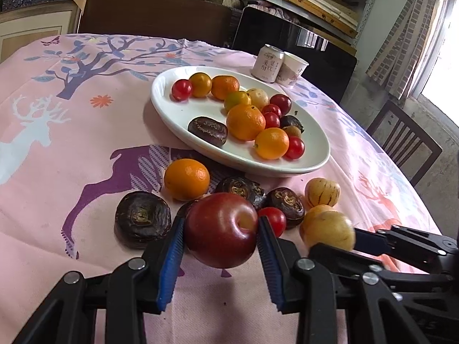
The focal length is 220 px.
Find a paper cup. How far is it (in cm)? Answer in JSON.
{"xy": [294, 69], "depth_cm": 50.5}
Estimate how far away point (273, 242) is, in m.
0.093
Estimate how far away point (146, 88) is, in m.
0.309
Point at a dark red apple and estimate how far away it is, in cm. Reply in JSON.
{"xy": [220, 240], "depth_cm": 10.0}
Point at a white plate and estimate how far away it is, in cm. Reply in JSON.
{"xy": [242, 161], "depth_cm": 19.3}
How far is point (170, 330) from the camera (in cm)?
10.6
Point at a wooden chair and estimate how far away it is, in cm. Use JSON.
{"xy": [403, 143], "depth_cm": 71.8}
